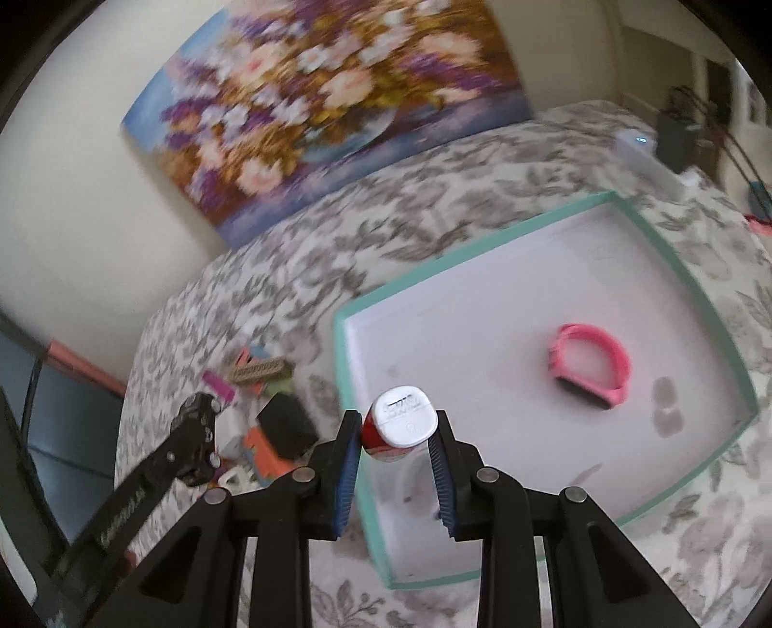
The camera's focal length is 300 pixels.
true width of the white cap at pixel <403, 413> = 0.019 m
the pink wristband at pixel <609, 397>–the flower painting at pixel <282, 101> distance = 0.511 m
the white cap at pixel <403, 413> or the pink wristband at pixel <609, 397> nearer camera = The white cap
